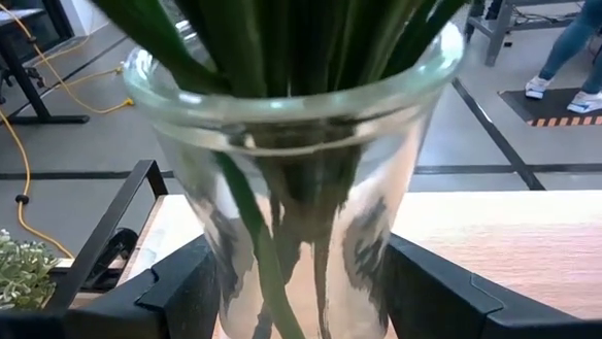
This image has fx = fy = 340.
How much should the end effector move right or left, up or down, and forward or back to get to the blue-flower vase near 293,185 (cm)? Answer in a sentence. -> For the tool tip to get to the blue-flower vase near 293,185, move it 0.7 centimetres left, 3.5 centimetres up and 4.0 centimetres back.
